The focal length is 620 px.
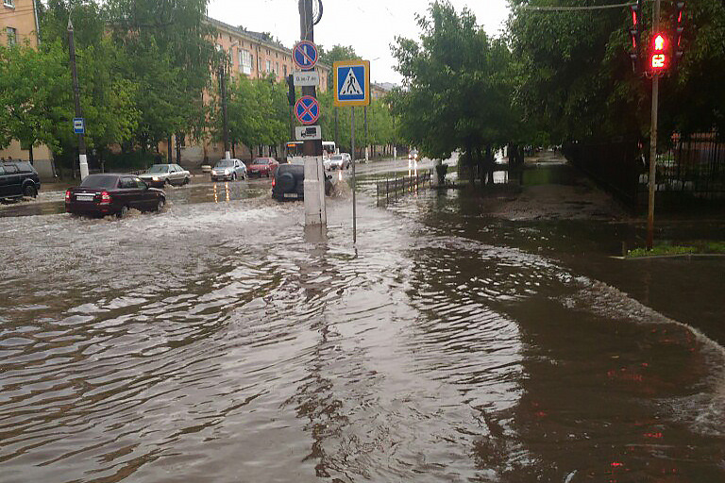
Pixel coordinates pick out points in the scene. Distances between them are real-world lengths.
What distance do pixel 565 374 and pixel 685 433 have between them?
1.31 m

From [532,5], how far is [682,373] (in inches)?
686

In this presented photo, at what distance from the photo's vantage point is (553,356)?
6.05 m

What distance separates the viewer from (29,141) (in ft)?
118

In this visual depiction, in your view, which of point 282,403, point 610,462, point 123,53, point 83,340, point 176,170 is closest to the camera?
point 610,462

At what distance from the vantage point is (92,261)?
1152 centimetres

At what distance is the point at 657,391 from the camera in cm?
511

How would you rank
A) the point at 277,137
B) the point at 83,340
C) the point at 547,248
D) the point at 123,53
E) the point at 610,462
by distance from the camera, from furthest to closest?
the point at 277,137
the point at 123,53
the point at 547,248
the point at 83,340
the point at 610,462

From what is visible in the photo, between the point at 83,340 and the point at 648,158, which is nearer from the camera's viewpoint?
the point at 83,340

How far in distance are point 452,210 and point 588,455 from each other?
54.2ft

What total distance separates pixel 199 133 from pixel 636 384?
5236 cm

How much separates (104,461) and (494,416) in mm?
2784

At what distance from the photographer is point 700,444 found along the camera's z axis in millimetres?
4145

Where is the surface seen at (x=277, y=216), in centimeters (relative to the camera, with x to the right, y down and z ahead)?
(-268, -79, 1961)

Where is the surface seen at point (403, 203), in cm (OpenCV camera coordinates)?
(156, -146, 2377)

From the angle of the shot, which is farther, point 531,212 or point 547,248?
point 531,212

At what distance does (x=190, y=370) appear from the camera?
5.85 metres

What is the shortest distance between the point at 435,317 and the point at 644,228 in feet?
30.9

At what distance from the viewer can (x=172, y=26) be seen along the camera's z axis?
165 feet

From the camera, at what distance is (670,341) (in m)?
6.34

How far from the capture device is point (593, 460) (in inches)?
157

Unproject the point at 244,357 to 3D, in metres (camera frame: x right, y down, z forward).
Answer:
(-1.17, 1.15, 6.21)

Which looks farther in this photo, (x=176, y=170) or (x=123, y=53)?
(x=123, y=53)
